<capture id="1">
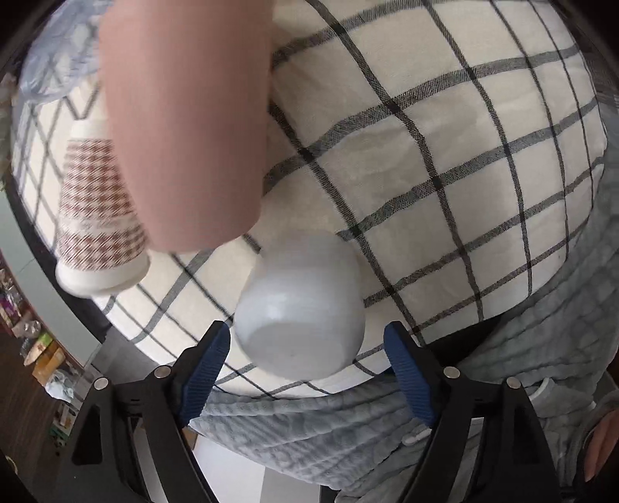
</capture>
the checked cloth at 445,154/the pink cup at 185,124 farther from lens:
The checked cloth.
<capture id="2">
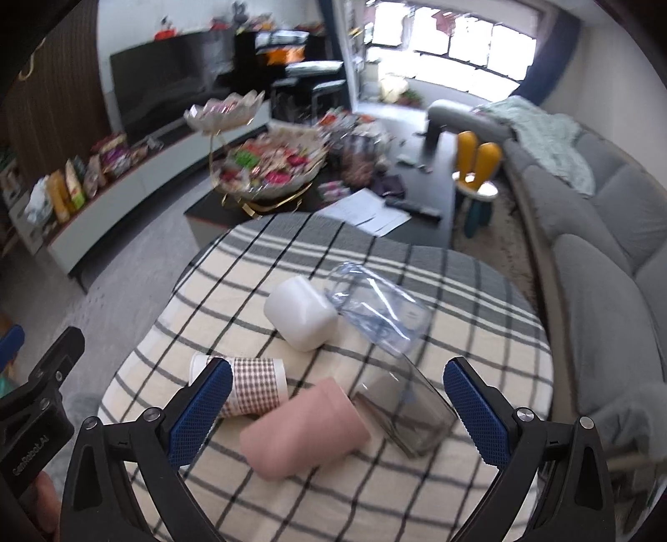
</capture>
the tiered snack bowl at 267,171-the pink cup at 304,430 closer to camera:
The pink cup.
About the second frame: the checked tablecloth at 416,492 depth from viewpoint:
0.195m.
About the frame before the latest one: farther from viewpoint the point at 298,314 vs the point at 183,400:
The point at 298,314.
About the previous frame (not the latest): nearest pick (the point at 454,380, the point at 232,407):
The point at 454,380.
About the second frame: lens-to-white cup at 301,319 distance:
0.266m.
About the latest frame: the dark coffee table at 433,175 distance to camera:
0.792m.
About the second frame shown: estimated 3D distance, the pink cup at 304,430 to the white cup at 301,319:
0.115m.
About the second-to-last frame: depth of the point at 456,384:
0.063m.
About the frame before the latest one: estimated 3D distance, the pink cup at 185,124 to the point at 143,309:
0.202m.
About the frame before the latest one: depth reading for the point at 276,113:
0.103m.
